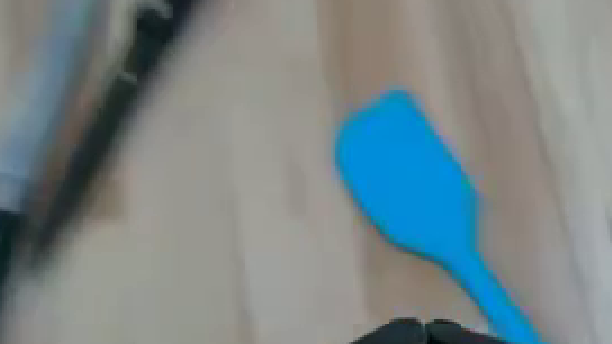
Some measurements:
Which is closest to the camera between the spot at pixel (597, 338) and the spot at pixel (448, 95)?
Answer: The spot at pixel (597, 338), it seems.
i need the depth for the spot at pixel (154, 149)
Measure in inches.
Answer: It's roughly 12.1 inches from the lens.
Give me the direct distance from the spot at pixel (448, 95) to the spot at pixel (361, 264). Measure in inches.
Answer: roughly 3.0 inches
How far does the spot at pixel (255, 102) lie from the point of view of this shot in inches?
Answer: It's about 12.1 inches away.
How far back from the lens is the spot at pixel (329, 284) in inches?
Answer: About 10.8 inches from the camera.
